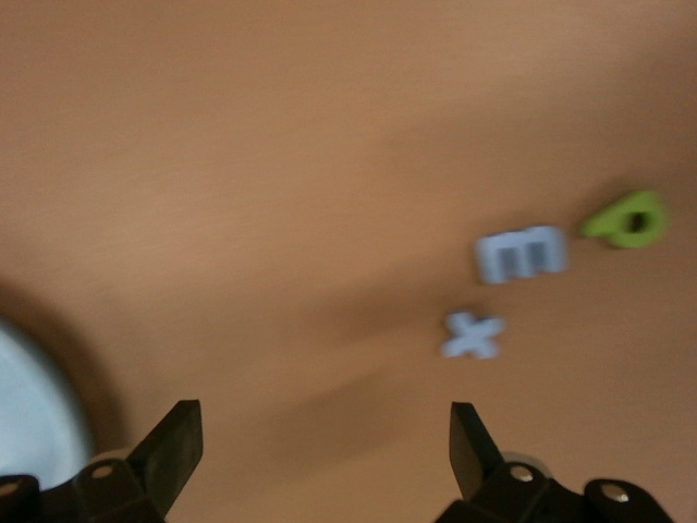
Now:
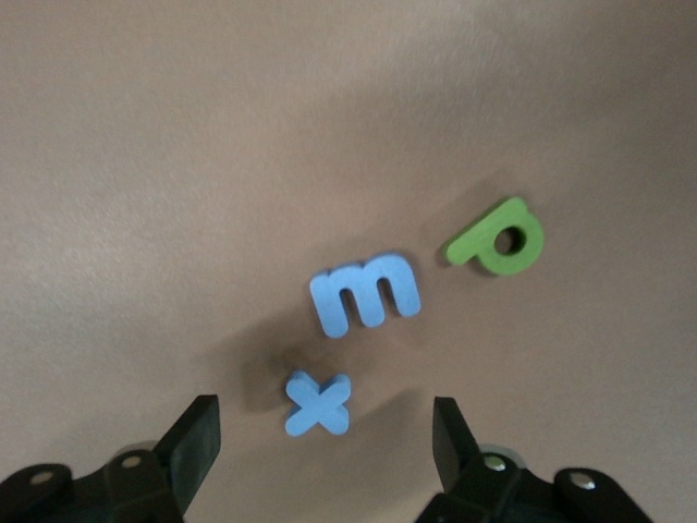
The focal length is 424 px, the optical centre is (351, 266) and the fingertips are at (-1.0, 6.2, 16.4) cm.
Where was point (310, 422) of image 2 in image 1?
[462, 349]
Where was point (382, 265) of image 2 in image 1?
[535, 233]
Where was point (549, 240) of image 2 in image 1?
[670, 225]
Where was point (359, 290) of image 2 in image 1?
[517, 249]
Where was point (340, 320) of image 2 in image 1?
[497, 271]
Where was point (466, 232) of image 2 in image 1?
[598, 215]
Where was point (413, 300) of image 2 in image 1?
[558, 260]
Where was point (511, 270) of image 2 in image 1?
[636, 245]
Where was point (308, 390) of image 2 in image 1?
[465, 323]
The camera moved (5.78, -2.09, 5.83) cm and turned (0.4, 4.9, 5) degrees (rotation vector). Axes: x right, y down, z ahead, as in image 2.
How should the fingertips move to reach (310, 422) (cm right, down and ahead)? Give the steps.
Same point in image 1: (462, 349)
Lens distortion: small
With the camera's turn undone = (462, 349) rotated by (-0.4, -4.9, -5) degrees = (431, 342)
Disparity in x = 431 - 310 = 121 px
Pixels from centre = 431 - 351 = 80 px
Depth = (focal length × move right - pixels from centre × move ahead) / disparity = (424 × 5.78 - 80 × 5.83) / 121 = (2450.72 - 466.4) / 121 = 1984.32 / 121 = 16.4 cm
Right of the camera = (x - centre x) × depth / focal length = (310 - 351) × 16.4 / 424 = -1.6 cm
Down from the camera = (y - centre y) × depth / focal length = (422 - 266) × 16.4 / 424 = 6.0 cm
From the fingertips = (right, down, depth) - fingertips = (-1.6, 6.0, 16.4) - (-1.0, 6.2, 16.4) = (-0.6, -0.2, 0.0) cm
Between the fingers? yes
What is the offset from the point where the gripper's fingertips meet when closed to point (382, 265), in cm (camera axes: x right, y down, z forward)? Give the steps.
Same point in image 1: (535, 233)
Lens distortion: small
With the camera's turn undone = (535, 233) rotated by (-0.4, -4.9, -5) degrees = (490, 223)
Disparity in x = 490 - 382 = 108 px
Pixels from centre = 490 - 351 = 139 px
Depth = (focal length × move right - pixels from centre × move ahead) / disparity = (424 × 5.78 - 139 × 5.83) / 108 = (2450.72 - 810.37) / 108 = 1640.35 / 108 = 15.2 cm
Right of the camera = (x - centre x) × depth / focal length = (382 - 351) × 15.2 / 424 = 1.1 cm
Down from the camera = (y - centre y) × depth / focal length = (265 - 266) × 15.2 / 424 = 0.0 cm
From the fingertips = (right, down, depth) - fingertips = (1.1, 0.0, 15.2) - (-1.0, 6.2, 16.4) = (2.1, -6.2, -1.2) cm
Between the fingers? no
